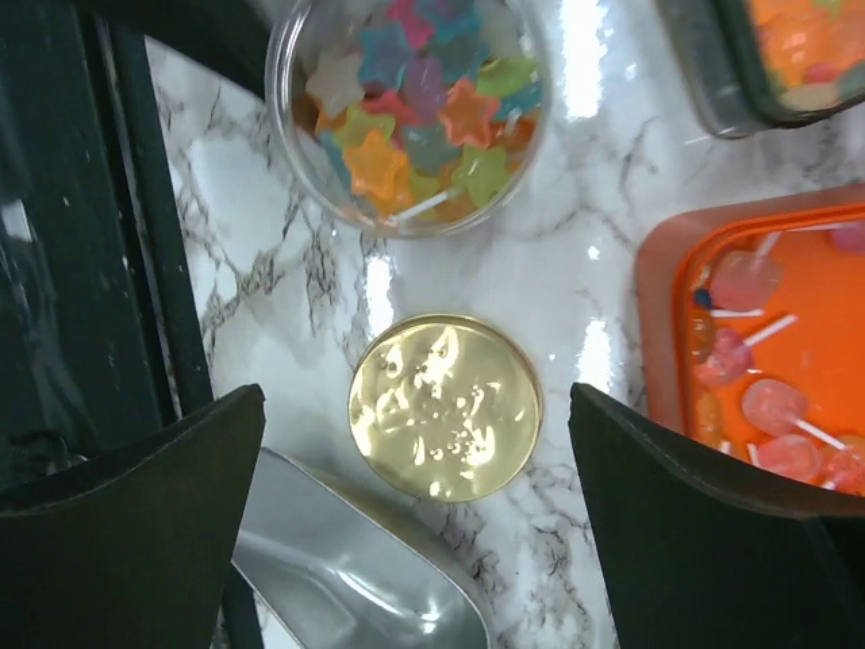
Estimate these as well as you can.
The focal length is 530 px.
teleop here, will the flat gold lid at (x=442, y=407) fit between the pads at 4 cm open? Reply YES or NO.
NO
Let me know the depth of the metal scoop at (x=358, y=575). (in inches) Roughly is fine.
10 in
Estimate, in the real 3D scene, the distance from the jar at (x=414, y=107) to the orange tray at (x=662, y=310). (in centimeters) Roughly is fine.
10 cm
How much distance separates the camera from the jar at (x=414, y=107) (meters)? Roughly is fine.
0.17 m
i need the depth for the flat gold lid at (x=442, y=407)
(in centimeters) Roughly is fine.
23 cm
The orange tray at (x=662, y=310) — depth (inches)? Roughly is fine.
7 in
